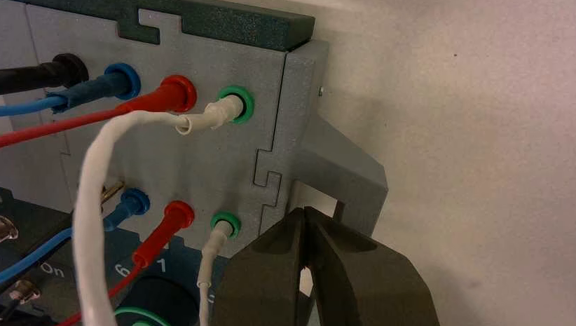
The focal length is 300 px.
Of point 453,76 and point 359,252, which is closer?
point 359,252

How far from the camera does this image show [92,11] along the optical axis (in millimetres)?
98

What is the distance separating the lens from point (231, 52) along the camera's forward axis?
0.095 m

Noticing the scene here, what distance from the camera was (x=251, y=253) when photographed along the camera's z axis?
0.285 ft

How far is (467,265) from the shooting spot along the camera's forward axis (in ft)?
0.495

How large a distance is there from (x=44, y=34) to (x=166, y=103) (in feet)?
0.184

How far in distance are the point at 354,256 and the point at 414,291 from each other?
1.8 cm

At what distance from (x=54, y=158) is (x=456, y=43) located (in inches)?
7.01

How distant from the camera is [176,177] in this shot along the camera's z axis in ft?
0.401

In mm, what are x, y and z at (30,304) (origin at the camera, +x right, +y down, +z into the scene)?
(-176, 97, 199)

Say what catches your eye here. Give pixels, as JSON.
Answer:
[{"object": "wire sockets", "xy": [226, 224]}]

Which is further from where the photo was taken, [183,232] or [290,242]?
[183,232]

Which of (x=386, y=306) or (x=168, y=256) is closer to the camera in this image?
(x=386, y=306)

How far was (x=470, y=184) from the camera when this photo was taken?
0.135 metres

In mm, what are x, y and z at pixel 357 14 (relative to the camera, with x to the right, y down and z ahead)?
(27, -59, 118)

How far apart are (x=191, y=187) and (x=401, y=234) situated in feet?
0.345

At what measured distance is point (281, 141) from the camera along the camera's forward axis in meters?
0.105

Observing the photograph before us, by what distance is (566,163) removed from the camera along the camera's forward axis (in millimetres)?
123
